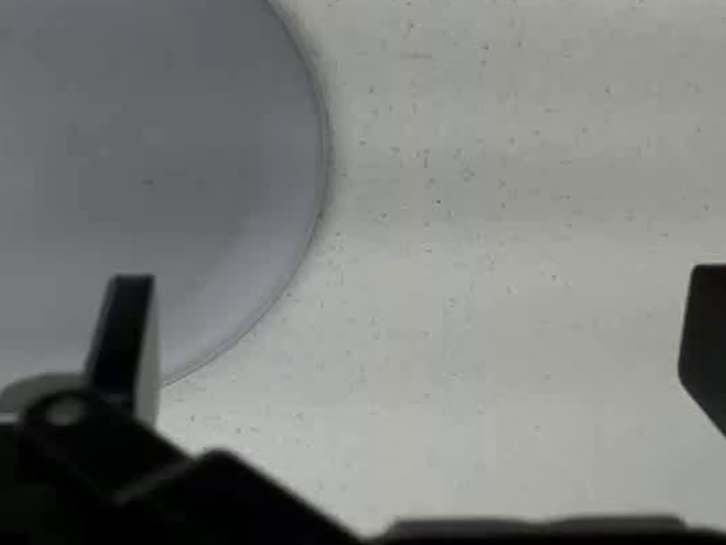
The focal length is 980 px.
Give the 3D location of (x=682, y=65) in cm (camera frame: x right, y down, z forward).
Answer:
(17.5, -11.6, 56.3)

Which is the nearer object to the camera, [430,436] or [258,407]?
[258,407]

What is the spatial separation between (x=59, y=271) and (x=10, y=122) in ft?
0.278

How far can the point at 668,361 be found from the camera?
67.9cm

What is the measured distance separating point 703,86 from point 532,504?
0.304 m

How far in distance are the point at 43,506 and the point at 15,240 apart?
392 millimetres

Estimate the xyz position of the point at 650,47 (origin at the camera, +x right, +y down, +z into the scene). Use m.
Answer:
(0.154, -0.123, 0.549)

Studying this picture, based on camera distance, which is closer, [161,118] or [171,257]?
[161,118]

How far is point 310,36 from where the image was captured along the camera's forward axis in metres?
0.476

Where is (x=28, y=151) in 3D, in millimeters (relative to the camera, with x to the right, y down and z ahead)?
(-159, -58, 449)

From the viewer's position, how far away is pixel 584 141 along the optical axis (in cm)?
56.7

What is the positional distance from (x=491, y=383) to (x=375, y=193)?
167 millimetres

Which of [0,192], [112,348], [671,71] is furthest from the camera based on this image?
[671,71]

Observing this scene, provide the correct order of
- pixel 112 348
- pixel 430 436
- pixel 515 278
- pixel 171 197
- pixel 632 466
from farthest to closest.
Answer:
pixel 632 466
pixel 430 436
pixel 515 278
pixel 171 197
pixel 112 348

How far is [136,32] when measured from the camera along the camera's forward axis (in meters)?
0.440

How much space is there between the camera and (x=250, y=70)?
18.47 inches

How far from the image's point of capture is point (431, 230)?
0.560m

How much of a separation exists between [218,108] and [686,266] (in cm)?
32.7

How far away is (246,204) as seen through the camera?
50.5cm

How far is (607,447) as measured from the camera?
702 millimetres

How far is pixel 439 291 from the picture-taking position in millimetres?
584

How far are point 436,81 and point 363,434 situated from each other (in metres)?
0.229
